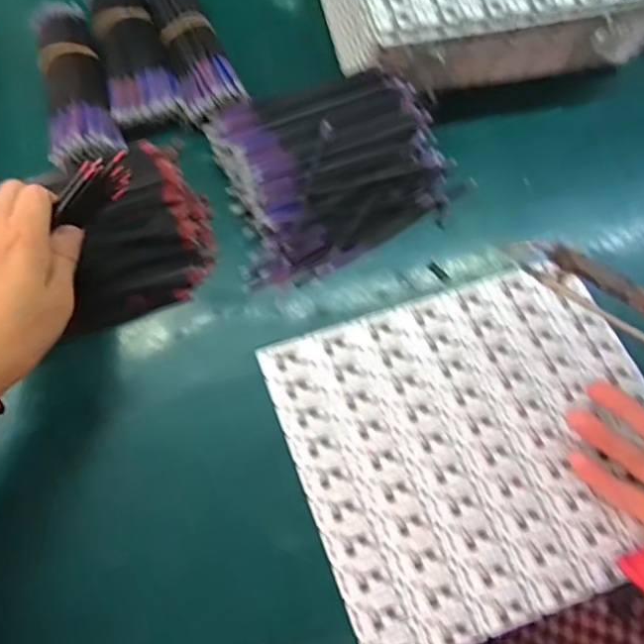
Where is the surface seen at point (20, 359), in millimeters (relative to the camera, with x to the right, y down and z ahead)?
(-160, 20, 295)

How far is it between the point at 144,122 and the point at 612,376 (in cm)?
39.1

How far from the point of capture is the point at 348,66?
0.50 m

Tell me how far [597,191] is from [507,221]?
0.08 meters

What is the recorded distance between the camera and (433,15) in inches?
16.73

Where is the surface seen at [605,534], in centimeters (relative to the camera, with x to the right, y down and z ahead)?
(16.8, 12.6, 40.1)

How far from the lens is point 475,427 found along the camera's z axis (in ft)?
1.35

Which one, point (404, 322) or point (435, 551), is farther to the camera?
point (404, 322)

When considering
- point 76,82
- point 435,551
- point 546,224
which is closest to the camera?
point 435,551

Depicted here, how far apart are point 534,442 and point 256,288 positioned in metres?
0.21

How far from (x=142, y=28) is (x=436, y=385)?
1.217 feet

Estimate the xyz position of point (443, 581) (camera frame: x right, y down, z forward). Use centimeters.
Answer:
(6.7, 14.9, 37.5)

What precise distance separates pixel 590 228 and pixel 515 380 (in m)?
0.14

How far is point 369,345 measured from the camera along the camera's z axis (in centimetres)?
42.1

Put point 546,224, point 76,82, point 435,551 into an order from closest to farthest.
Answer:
point 435,551
point 76,82
point 546,224

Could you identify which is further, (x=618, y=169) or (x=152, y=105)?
(x=618, y=169)

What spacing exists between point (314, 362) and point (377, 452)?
0.230 feet

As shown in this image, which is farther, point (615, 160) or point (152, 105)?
point (615, 160)

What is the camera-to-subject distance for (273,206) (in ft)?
1.40

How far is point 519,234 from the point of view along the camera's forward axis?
46.6 cm

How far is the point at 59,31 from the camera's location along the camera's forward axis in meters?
0.43

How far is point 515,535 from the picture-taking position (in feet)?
1.28

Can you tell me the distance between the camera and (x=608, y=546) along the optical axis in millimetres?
398
